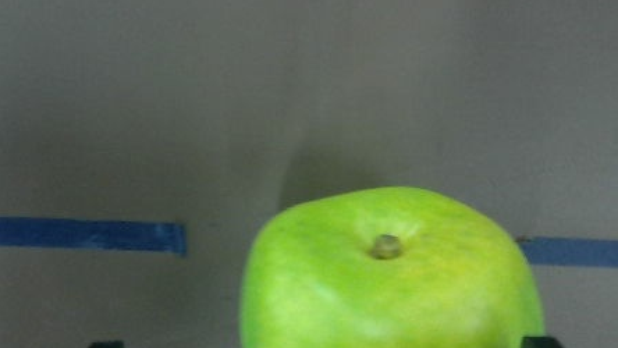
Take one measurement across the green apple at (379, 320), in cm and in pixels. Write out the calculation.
Actual span ≈ 7.6 cm
Edges: (241, 320), (542, 320)
Apparent span = 542 − 241 = 301 px
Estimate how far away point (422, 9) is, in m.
0.204
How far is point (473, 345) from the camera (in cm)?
14.7
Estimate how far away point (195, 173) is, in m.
0.209
